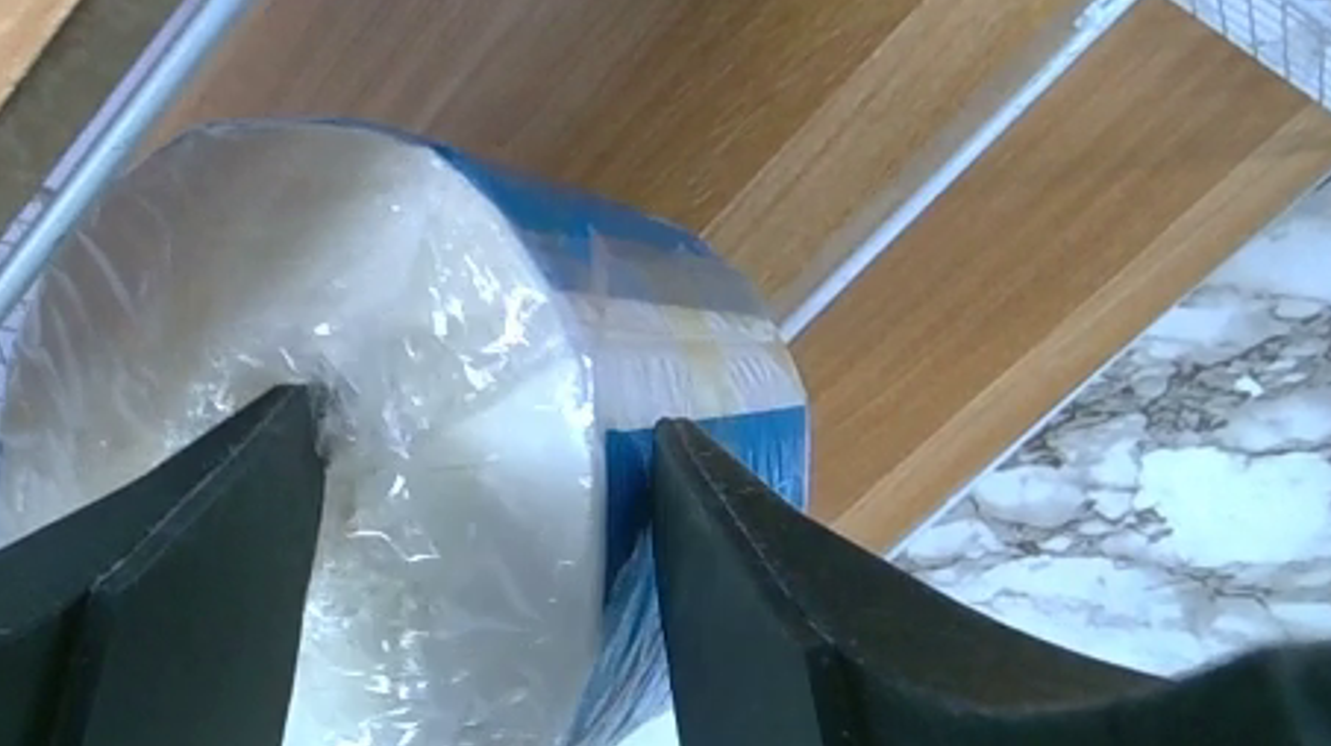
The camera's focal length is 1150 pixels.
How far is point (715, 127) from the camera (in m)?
0.245
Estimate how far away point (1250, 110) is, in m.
0.402
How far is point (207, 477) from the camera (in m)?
0.117
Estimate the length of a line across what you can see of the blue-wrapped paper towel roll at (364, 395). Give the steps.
True size ≈ 9.8 cm
Edge pixels: (171, 145), (625, 733)
Size in the image = √((625 - 171)² + (733 - 145)²) = 743 px
